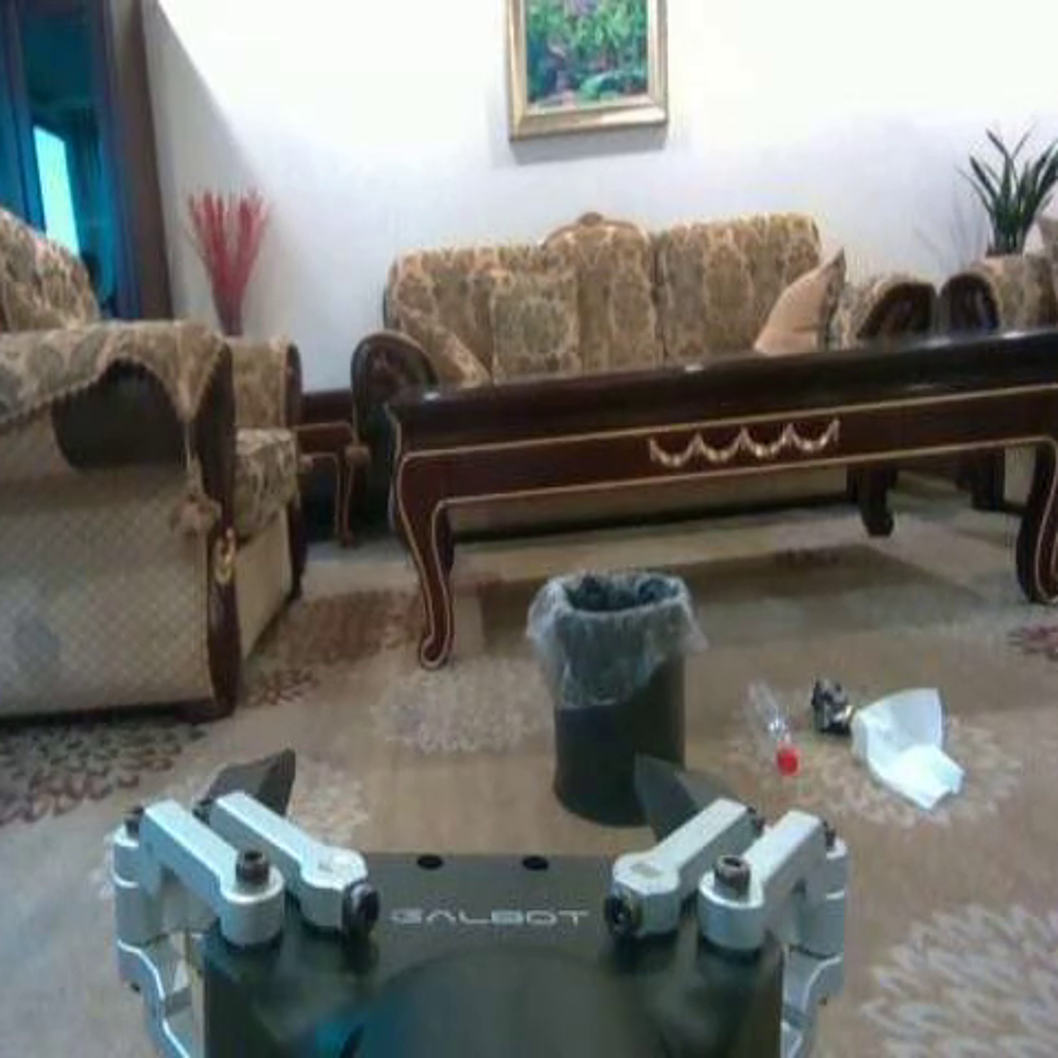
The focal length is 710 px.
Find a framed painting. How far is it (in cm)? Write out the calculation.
Location: (585, 62)
Edges: (508, 71), (666, 71)
Span in the image = 666 - 508 = 158 px
Real span ≈ 77.4 cm
Distance = focal length * real span / span in the image = 710 * 77.4 / 158 = 347.8 cm
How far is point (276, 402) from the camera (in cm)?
225.7
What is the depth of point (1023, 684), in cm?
136.9
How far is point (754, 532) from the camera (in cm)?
258.4
